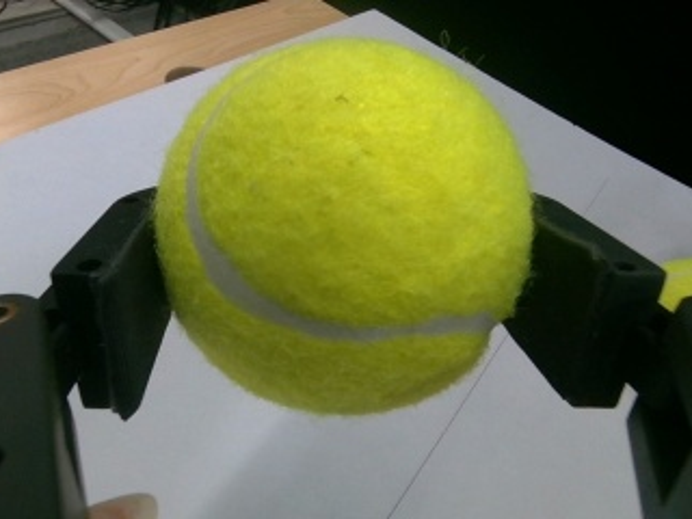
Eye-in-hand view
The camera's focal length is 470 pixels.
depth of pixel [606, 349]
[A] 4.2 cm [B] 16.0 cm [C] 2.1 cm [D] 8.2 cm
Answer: [D] 8.2 cm
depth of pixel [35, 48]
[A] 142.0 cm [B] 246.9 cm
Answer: [A] 142.0 cm
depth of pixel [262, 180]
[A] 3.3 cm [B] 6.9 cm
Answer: [B] 6.9 cm
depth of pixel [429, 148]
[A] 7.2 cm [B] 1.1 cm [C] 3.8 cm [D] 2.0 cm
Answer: [A] 7.2 cm
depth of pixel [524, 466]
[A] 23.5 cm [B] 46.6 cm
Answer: [A] 23.5 cm
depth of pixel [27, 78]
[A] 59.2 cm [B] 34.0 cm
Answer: [B] 34.0 cm
